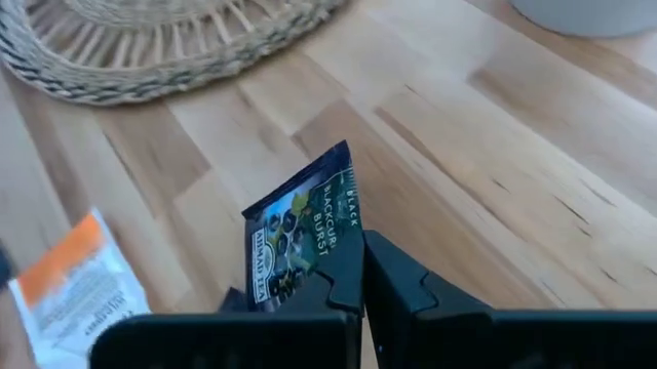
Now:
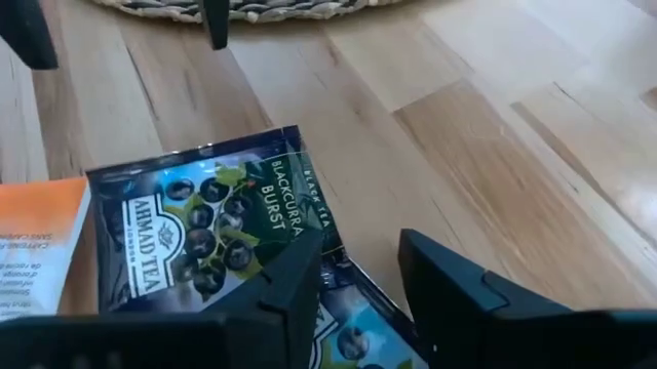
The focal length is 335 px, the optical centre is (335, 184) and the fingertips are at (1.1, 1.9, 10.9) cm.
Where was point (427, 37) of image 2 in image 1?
[310, 68]
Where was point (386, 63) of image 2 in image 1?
[283, 98]
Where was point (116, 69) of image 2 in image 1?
[100, 151]
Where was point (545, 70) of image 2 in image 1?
[397, 75]
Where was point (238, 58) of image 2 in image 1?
[181, 121]
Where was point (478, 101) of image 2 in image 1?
[351, 114]
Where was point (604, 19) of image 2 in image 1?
[441, 22]
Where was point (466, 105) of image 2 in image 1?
[342, 118]
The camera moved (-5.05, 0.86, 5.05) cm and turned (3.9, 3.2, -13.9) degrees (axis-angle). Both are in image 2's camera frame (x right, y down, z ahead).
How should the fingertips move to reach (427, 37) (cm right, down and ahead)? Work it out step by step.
Same point in image 1: (310, 68)
Lens distortion: small
Corrected for the turn = (310, 68) rotated by (-3.9, -3.2, 13.9) degrees = (317, 88)
Shift in x = 317 − 427 = -110 px
Pixels from centre = 317 − 335 = -18 px
Depth = (focal length × move right − pixels from centre × move ahead) ÷ shift = (335 × (-5.05) − (-18) × 5.05) ÷ (-110) = (-1691.75 − (-90.9)) ÷ (-110) = -1600.85 ÷ (-110) = 14.6 cm
Right of the camera = (x − centre x) × depth ÷ focal length = (427 − 335) × 14.6 ÷ 335 = 4.0 cm
Down from the camera = (y − centre y) × depth ÷ focal length = (37 − 184) × 14.6 ÷ 335 = -6.4 cm
Offset = (right, down, depth) − fingertips = (4.0, -6.4, 14.6) − (1.1, 1.9, 10.9) = (2.9, -8.3, 3.7) cm
Is that point where the fingertips would close? no
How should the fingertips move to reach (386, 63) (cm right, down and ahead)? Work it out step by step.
Same point in image 1: (283, 98)
Lens distortion: small
Corrected for the turn = (283, 98) rotated by (-3.9, -3.2, 13.9) degrees = (284, 109)
Shift in x = 284 − 386 = -102 px
Pixels from centre = 284 − 335 = -51 px
Depth = (focal length × move right − pixels from centre × move ahead) ÷ shift = (335 × (-5.05) − (-51) × 5.05) ÷ (-102) = (-1691.75 − (-257.55)) ÷ (-102) = -1434.2 ÷ (-102) = 14.1 cm
Right of the camera = (x − centre x) × depth ÷ focal length = (386 − 335) × 14.1 ÷ 335 = 2.1 cm
Down from the camera = (y − centre y) × depth ÷ focal length = (63 − 184) × 14.1 ÷ 335 = -5.1 cm
Offset = (right, down, depth) − fingertips = (2.1, -5.1, 14.1) − (1.1, 1.9, 10.9) = (1.0, -7.0, 3.2) cm
Is that point where the fingertips would close? no
